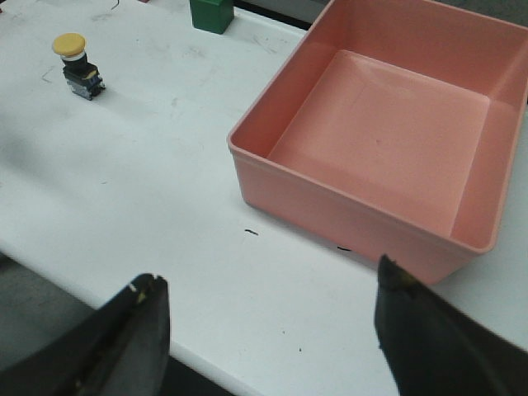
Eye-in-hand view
| the pink bin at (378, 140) left-right relation to gripper | Right. |
| approach-axis distance from the fingertips to the pink bin | 39.3 centimetres. |
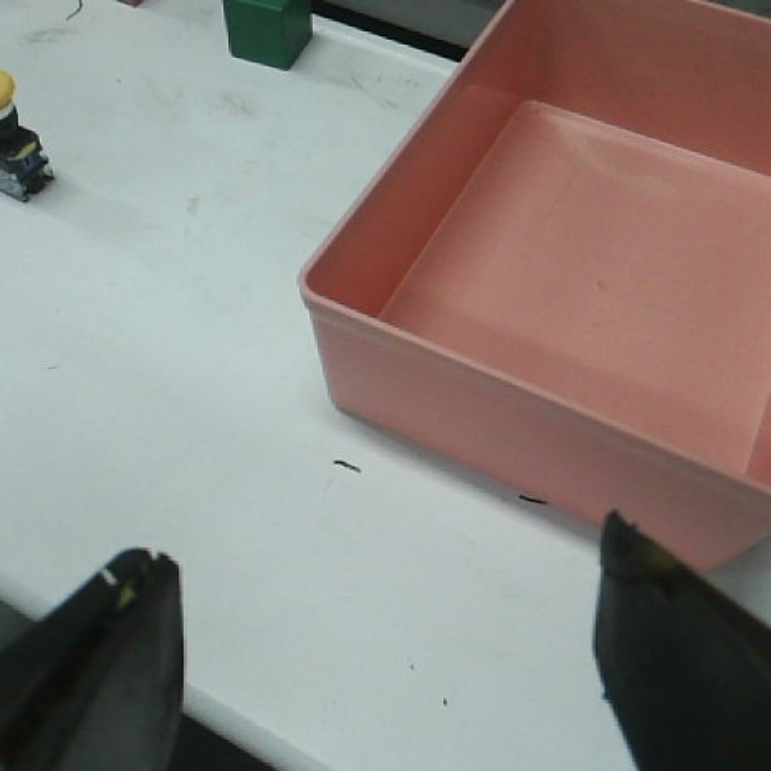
| the pink bin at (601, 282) left-right relation to gripper | Right. |
| approach-axis distance from the fingertips to the pink bin | 39.3 centimetres. |
